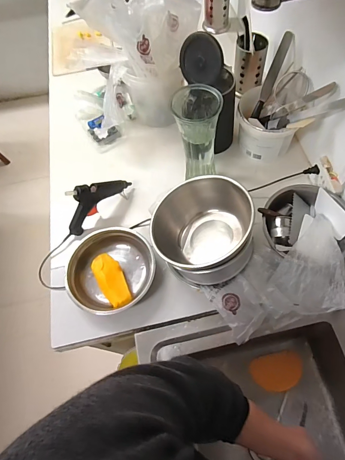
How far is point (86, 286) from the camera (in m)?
0.731
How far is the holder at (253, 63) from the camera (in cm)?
98.1
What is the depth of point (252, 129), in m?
0.831
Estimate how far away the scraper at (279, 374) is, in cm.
88.8
